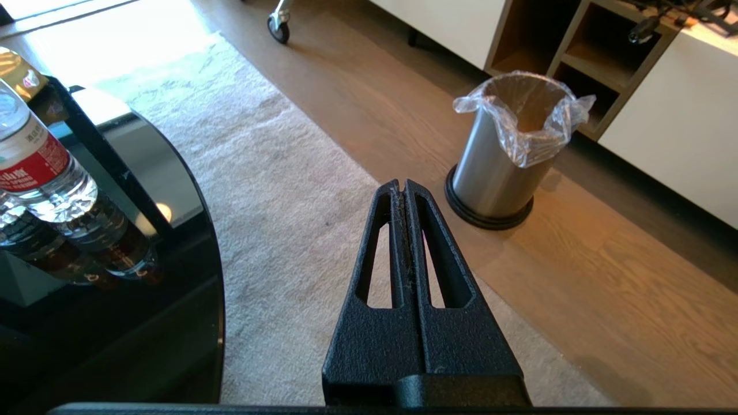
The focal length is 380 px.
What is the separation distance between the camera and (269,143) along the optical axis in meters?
1.114

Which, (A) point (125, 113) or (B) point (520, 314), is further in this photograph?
(B) point (520, 314)

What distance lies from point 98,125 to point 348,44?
1119mm

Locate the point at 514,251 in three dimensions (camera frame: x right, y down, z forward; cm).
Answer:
(35.9, 8.8, 93.1)

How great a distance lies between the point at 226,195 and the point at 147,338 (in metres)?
0.700

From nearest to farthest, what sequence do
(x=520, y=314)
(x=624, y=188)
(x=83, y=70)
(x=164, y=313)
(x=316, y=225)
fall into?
(x=164, y=313) < (x=520, y=314) < (x=316, y=225) < (x=624, y=188) < (x=83, y=70)

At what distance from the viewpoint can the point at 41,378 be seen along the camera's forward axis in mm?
321

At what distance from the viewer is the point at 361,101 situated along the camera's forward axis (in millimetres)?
1245

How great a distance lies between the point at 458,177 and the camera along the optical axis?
3.199 feet

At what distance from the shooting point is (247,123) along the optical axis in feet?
3.807

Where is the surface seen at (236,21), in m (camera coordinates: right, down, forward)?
(-0.529, -0.777, 1.505)

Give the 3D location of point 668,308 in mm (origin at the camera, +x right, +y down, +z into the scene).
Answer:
(685, 211, 858)

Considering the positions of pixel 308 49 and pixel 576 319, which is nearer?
pixel 576 319

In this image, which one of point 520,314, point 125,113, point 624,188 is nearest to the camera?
point 125,113

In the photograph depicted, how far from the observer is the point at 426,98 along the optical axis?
1.271 meters

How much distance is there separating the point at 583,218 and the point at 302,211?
0.738 meters

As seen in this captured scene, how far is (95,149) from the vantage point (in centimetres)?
46.5

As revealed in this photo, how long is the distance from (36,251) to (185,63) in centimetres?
114.6

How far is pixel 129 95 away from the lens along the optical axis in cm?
121.5

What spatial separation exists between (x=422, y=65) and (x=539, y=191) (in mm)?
645

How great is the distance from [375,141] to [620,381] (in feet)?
2.734

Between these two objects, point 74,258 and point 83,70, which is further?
point 83,70

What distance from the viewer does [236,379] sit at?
29.55 inches
